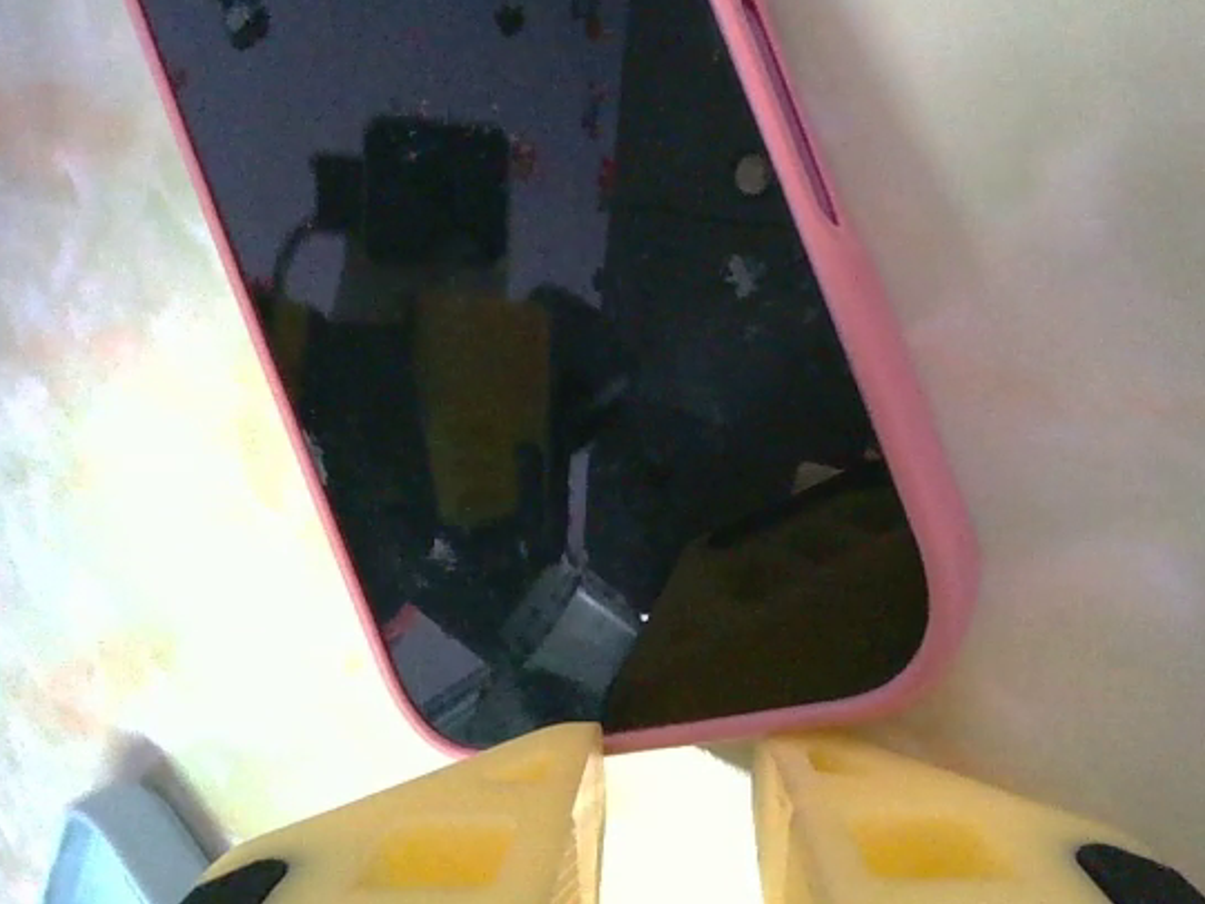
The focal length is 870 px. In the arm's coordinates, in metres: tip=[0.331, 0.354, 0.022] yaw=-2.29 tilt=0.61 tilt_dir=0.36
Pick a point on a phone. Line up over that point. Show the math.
Phone: at (495, 183)
Where the gripper would land: (679, 759)
Gap right in the picture ≈ -0.016 m
Gap up in the picture ≈ 0.061 m
Picture right, in the arm's axes = (cos(yaw), sin(yaw)) = (cos(-2.29), sin(-2.29)) = (-0.659, -0.752)
Picture up, in the arm's axes = (-sin(yaw), cos(yaw)) = (0.752, -0.659)
Move = gap right · picture right + gap up · picture up = -0.016 · (-0.659, -0.752) + 0.061 · (0.752, -0.659) = (0.056, -0.028) m
Goal = tip + move = (0.331, 0.354) + (0.056, -0.028) = (0.387, 0.326) m
Length of the move = √(0.056² + (-0.028)²) = 0.063 m
Already lined up (within 0.02 m)? 0.063 ≥ 0.02, so no
